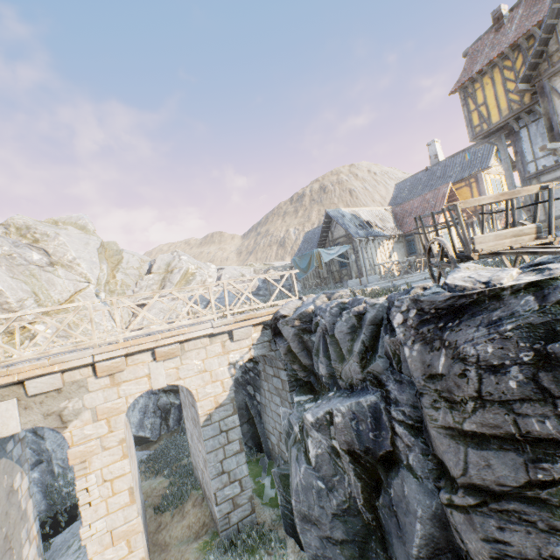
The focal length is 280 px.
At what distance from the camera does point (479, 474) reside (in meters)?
3.66

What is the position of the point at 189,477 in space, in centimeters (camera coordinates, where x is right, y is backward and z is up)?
(-376, -1163, -820)

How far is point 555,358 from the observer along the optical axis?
314 centimetres

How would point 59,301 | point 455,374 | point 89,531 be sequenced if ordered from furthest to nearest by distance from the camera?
1. point 59,301
2. point 89,531
3. point 455,374

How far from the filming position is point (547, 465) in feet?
10.7

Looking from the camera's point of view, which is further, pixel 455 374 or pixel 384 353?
pixel 384 353

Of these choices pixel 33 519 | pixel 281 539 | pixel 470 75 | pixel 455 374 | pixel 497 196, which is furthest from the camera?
pixel 470 75

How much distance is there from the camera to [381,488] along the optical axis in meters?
5.27

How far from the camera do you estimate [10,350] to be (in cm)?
625

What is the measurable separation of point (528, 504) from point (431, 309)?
2565 mm

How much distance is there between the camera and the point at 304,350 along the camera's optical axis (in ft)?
26.3

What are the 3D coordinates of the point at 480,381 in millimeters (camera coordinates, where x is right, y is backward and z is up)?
(2618, -3650, -1318)

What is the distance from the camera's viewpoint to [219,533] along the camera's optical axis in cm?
822

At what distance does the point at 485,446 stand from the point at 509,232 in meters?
3.63

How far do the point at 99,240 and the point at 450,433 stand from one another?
108 ft

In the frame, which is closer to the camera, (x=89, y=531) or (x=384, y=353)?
(x=384, y=353)

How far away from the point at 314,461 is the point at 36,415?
6.49 meters

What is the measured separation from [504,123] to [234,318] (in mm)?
16766

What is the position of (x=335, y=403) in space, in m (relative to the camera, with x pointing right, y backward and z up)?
(1.20, -6.05, -2.68)

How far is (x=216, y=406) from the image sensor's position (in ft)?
27.5

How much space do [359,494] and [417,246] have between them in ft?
67.3

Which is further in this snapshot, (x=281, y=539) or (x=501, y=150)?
(x=501, y=150)

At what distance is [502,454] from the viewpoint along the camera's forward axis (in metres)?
3.53
